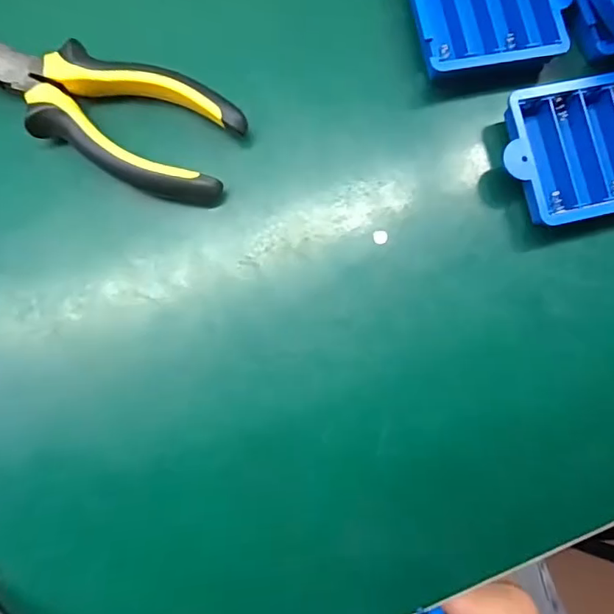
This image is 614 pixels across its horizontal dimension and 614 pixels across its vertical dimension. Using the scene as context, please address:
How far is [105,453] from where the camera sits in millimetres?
233

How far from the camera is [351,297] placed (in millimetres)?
228

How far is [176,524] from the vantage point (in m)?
0.227

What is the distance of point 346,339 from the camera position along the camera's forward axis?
0.748ft

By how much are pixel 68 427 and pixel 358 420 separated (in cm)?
12.7

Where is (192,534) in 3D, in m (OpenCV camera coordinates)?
(-0.046, 0.094, 0.225)

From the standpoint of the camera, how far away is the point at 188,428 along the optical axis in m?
0.233

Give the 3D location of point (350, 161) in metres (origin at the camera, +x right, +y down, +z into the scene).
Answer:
(0.022, -0.071, 0.235)

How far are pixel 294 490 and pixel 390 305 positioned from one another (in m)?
0.090

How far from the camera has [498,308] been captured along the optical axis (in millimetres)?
227

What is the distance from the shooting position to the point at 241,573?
222 mm

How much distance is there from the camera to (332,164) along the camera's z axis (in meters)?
0.235

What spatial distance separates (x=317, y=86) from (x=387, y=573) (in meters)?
0.223

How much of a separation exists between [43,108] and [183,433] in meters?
0.151

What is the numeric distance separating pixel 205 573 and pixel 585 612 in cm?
111.4

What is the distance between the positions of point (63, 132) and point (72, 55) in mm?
34

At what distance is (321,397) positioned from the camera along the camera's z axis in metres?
0.228

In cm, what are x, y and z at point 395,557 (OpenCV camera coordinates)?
(3.9, 10.5, 21.8)
